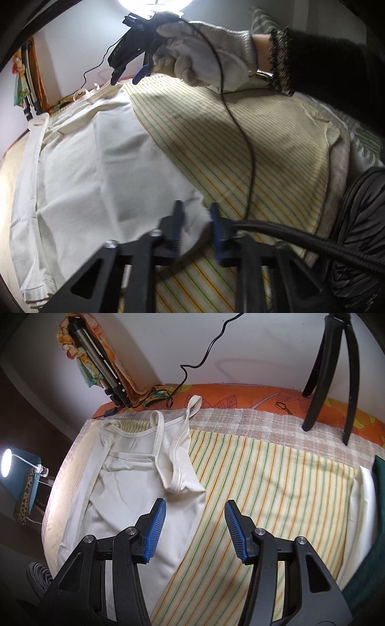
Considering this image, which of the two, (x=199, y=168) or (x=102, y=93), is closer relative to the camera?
(x=199, y=168)

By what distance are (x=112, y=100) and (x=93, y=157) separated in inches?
7.21

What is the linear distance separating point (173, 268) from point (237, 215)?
0.078 m

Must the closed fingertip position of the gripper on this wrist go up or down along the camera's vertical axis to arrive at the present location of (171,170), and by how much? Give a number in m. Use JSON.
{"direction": "up", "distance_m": 0.029}

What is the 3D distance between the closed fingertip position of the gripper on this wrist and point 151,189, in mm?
48

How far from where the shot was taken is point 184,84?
0.363m

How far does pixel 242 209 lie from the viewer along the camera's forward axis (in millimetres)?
140

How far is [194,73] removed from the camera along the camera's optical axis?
178 mm

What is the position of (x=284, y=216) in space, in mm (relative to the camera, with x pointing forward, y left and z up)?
(134, -100, -57)

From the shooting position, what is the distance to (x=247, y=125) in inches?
9.44

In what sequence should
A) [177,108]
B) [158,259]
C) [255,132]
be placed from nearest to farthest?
[158,259] < [255,132] < [177,108]

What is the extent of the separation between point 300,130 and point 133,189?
32.6 cm

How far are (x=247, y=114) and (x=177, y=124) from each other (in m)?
0.140

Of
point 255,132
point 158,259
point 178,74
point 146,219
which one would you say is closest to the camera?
point 158,259

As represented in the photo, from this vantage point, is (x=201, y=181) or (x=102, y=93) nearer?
(x=201, y=181)

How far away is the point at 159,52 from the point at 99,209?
23.5 centimetres

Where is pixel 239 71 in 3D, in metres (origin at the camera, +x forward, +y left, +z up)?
(0.163, -0.061, 0.125)

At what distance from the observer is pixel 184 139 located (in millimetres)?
203

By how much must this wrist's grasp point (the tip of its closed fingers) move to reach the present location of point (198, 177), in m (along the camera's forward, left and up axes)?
(0.033, -0.005, 0.021)

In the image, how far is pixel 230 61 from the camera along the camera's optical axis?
0.156 m

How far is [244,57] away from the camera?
0.151 metres

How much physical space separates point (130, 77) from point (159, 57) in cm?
35.7

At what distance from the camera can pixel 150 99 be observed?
288 millimetres

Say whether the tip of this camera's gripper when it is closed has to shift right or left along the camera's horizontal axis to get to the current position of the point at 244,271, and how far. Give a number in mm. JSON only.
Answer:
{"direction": "right", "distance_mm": 23}

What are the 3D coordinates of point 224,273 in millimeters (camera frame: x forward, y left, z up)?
(99, -26, -92)

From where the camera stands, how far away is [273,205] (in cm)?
14.3

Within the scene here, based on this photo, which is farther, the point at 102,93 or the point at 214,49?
the point at 102,93
